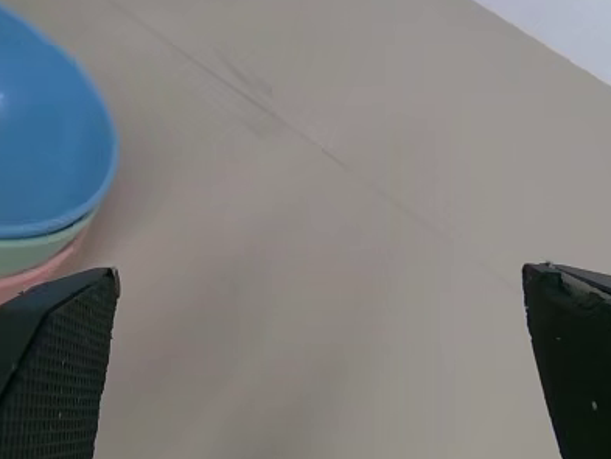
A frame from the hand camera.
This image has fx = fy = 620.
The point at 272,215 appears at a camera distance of thirty-six centimetres.
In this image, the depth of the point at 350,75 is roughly forty-nine centimetres.
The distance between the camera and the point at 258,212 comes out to thirty-six centimetres.
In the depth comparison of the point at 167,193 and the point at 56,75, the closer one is the point at 56,75.
